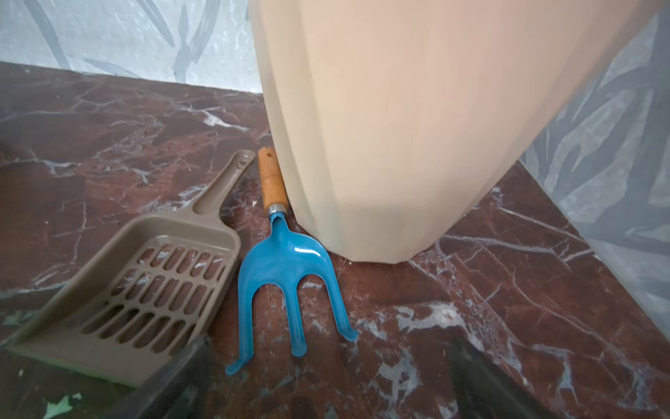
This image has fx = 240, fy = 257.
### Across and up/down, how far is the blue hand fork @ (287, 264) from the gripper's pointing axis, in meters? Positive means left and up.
(+0.03, -0.03)

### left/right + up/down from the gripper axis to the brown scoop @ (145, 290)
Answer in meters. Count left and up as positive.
(+0.13, -0.03)

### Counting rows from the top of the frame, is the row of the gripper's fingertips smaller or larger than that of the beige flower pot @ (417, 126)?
larger

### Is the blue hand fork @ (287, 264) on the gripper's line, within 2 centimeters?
no

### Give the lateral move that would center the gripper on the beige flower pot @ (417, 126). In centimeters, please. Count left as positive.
-4

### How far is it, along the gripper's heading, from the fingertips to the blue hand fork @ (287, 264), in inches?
3

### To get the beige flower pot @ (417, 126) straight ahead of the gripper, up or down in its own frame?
up

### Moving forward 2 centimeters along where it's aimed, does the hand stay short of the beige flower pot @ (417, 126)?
yes

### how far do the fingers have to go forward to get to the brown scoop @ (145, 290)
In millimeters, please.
61

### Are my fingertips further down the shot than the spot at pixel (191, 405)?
no

